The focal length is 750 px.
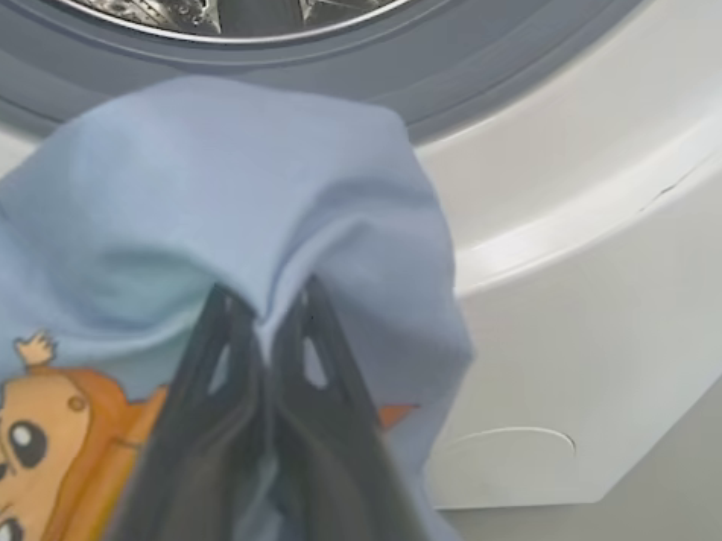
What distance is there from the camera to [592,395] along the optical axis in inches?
17.59

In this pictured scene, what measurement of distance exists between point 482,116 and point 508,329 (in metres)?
0.12

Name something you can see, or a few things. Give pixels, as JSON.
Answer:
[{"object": "light-blue garment", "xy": [213, 195]}]

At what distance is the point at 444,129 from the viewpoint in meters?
0.29

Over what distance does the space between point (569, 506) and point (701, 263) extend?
0.26 m

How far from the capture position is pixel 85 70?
0.26 metres

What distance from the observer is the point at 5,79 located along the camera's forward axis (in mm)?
235

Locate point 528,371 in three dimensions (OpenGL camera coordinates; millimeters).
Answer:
(85, -51, -410)

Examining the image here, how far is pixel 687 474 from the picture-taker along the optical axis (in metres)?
0.60

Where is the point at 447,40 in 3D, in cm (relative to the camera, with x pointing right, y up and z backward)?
(3.3, 8.8, -28.0)

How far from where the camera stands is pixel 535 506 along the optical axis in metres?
0.56

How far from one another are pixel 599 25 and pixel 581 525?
0.39 meters

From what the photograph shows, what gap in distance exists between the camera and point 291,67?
11.59 inches

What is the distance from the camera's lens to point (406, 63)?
28.2cm

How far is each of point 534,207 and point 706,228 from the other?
7.8 cm
